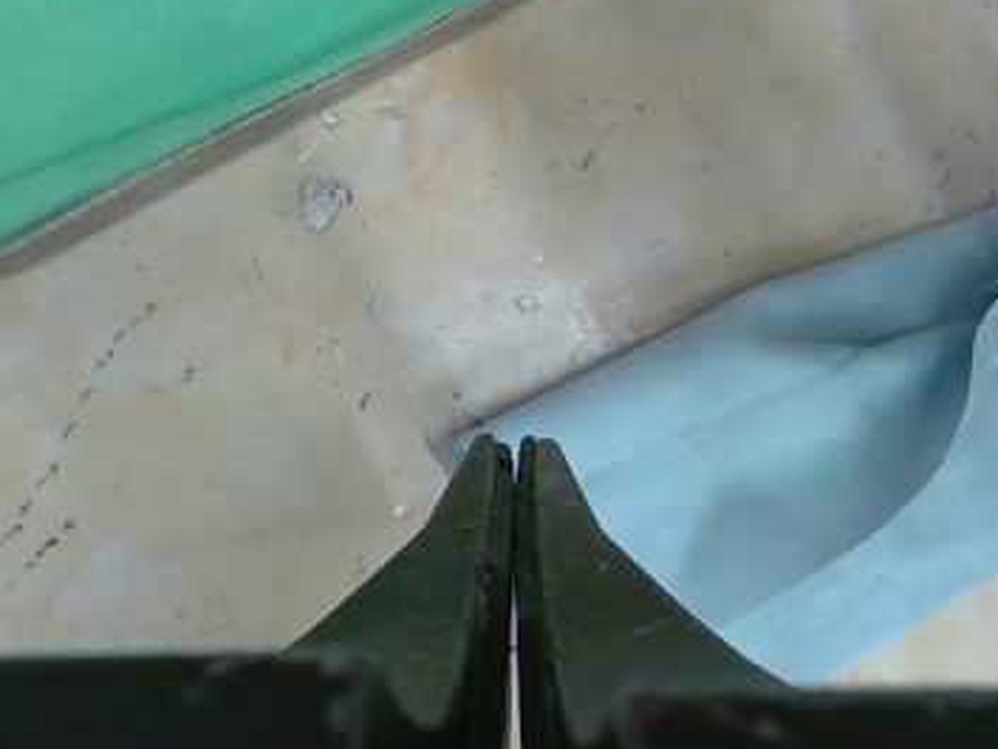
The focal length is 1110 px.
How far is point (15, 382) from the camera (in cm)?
17.0
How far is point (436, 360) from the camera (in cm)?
18.8
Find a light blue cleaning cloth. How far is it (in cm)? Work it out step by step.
Position in the image: (866, 467)
Endpoints: (744, 291), (910, 629)
Size in the image = √((910 - 744)² + (629 - 291)²) = 377 px
Real size ≈ 7.2 cm
Depth = focal length · real size / size in the image = 1110 · 7.2 / 377 = 21.2 cm
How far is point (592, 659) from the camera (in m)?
0.078
